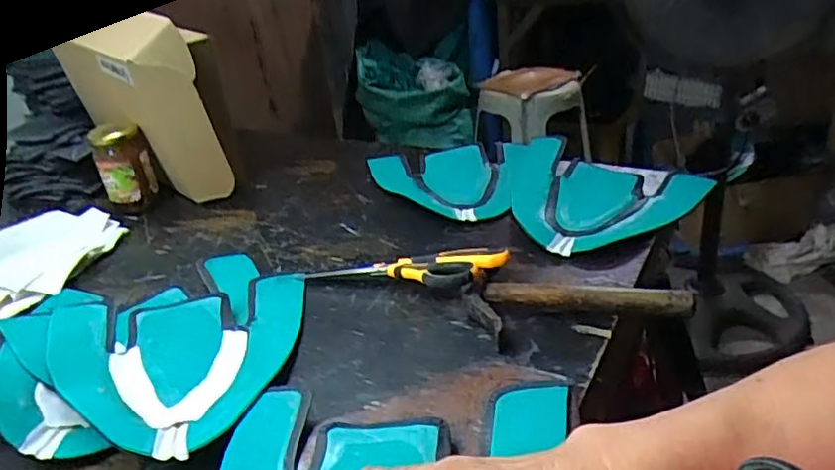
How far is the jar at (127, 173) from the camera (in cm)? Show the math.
Opposite edges: (112, 123), (137, 213)
Actual size: about 12.2 cm
Apparent size = sqrt((137 - 112)^2 + (213 - 123)^2) = 93 px
Focal length: about 630 px
Depth = focal length * actual size / apparent size = 630 * 12.2 / 93 = 82.6 cm
